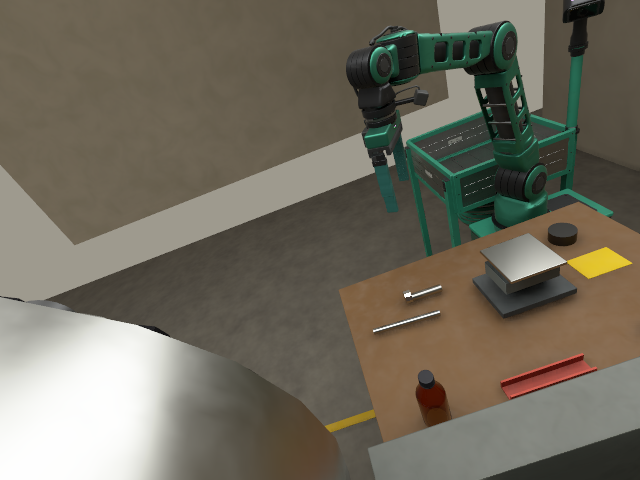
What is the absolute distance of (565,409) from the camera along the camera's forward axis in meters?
0.400

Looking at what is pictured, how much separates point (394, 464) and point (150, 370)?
1.133 feet

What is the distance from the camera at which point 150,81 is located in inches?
169.93

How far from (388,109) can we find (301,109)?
4414mm

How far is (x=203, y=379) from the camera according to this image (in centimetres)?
22.7

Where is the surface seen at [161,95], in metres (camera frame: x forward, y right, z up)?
(4.416, -2.084, 1.900)

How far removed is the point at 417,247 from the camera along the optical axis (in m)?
2.513

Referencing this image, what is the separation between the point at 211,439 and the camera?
7.87 inches

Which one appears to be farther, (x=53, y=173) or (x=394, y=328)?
(x=53, y=173)

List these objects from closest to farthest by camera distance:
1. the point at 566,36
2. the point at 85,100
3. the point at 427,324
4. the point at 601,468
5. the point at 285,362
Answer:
1. the point at 601,468
2. the point at 427,324
3. the point at 285,362
4. the point at 566,36
5. the point at 85,100

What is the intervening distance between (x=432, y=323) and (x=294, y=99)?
4.427 metres

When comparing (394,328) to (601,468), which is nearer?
(601,468)

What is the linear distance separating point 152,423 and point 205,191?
5.326 metres

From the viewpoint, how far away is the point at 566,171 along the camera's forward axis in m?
1.269

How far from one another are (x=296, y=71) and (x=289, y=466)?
16.101 ft

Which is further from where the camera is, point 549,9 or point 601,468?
point 549,9

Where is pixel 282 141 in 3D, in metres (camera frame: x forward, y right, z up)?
(4.946, -0.552, 1.451)

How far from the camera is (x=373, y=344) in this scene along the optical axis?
878 mm

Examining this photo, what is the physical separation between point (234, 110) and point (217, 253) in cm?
224.2

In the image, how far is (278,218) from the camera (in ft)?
12.051

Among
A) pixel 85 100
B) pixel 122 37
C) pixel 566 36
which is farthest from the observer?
pixel 85 100

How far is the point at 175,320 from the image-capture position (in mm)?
2800

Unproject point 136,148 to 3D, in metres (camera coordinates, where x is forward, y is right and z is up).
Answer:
(4.708, -2.573, 1.283)
